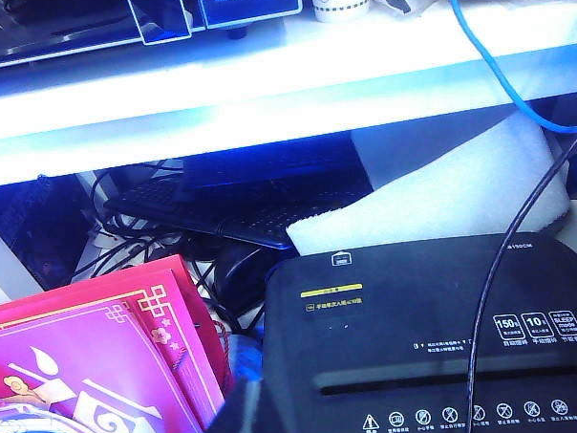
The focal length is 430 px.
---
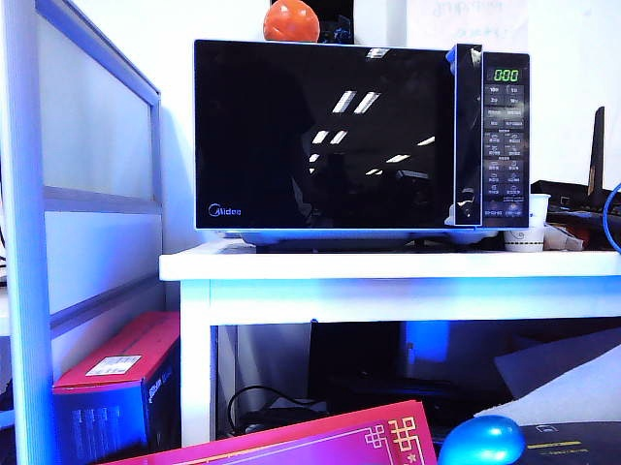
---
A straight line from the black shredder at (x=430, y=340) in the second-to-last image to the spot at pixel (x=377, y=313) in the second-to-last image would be 55 mm long.
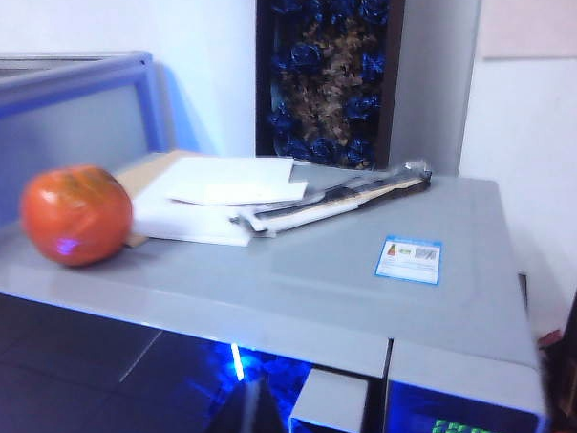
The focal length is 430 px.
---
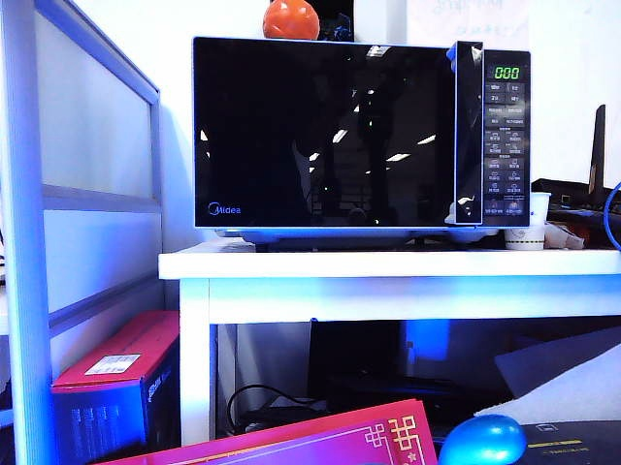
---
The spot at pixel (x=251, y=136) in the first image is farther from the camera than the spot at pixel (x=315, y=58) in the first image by 61 mm.
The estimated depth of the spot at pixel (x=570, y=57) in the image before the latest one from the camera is 504 mm.
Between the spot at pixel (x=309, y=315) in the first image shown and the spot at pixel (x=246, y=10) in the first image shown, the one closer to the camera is the spot at pixel (x=246, y=10) in the first image shown.
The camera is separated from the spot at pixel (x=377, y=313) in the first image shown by 429 mm.
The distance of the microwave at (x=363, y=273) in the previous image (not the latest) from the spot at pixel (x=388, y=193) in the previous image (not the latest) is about 138 mm.
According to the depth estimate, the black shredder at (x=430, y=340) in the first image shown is 396 mm from the camera.
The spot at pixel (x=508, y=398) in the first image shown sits 349 mm from the camera.
